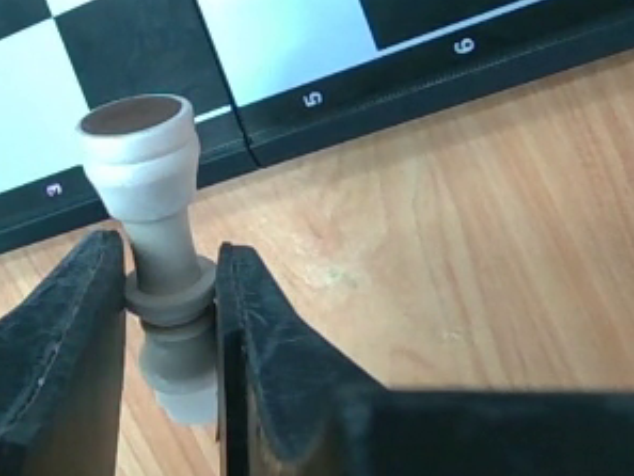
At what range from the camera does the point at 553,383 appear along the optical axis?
0.695ft

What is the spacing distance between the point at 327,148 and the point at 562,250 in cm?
5.5

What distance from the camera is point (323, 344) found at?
99 millimetres

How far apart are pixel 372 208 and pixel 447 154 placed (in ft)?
0.067

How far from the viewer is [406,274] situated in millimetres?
212

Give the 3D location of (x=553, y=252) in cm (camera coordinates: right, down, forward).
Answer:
(5.0, 0.3, 20.3)

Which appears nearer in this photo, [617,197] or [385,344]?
[617,197]

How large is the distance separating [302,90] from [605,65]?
6.1 centimetres

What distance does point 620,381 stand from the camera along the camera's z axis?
208 millimetres

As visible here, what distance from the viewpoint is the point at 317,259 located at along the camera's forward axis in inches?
8.47

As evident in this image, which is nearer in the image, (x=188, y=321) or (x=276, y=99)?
(x=188, y=321)

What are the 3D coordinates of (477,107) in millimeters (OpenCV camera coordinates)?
(33, -28, 197)

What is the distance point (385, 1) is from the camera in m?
0.179

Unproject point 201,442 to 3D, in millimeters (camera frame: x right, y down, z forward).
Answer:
(-30, 52, 237)

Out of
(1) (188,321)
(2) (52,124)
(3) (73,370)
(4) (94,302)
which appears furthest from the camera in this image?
(2) (52,124)

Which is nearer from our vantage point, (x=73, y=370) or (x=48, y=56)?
(x=73, y=370)

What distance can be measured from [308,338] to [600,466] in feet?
0.218

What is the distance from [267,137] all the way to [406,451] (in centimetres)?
16.2

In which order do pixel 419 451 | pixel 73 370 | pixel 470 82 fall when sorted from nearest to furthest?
pixel 419 451, pixel 73 370, pixel 470 82

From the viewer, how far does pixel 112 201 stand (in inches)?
5.13

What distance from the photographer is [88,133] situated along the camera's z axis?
0.129 metres

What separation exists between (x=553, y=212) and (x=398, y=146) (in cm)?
3.5

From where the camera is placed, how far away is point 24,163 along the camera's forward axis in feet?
0.678
